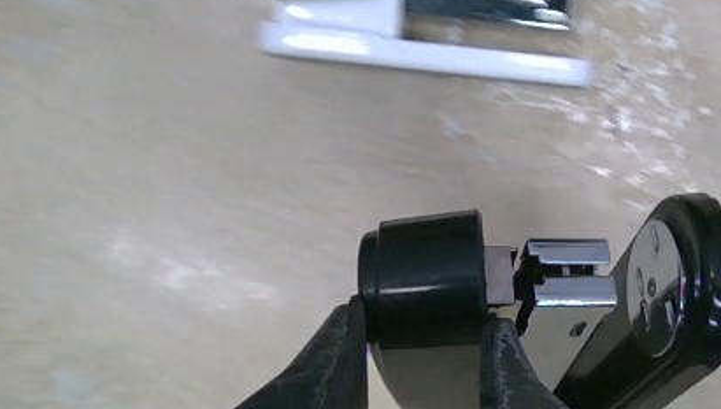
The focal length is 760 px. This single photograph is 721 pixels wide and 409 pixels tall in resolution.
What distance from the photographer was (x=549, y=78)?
224 mm

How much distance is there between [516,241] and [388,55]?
0.267ft

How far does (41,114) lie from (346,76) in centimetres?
10.6

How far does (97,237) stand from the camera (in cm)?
28.1

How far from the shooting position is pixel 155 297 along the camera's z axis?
282 millimetres

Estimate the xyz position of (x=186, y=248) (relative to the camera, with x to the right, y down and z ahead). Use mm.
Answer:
(-60, 15, 278)

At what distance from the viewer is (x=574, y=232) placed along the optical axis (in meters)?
0.258

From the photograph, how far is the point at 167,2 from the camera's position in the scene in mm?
263

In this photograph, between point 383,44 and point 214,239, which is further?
point 214,239

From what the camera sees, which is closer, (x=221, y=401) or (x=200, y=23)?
(x=200, y=23)

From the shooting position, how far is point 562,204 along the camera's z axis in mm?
257

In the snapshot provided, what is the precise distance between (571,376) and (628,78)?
0.375 ft

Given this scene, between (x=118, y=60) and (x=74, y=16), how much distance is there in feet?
0.066

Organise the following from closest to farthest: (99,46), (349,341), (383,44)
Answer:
(349,341) → (383,44) → (99,46)

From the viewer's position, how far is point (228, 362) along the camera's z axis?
283 mm

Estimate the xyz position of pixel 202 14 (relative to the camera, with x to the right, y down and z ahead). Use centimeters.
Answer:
(-5.2, -6.4, 26.2)

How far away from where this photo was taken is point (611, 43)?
24.5 centimetres

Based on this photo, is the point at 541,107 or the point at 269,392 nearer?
the point at 269,392

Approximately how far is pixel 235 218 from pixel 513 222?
97 mm

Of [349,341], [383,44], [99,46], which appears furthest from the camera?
[99,46]

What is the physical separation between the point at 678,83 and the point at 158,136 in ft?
0.588

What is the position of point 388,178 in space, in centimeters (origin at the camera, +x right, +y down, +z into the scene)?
(1.0, -0.9, 26.3)

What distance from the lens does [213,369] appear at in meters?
0.285
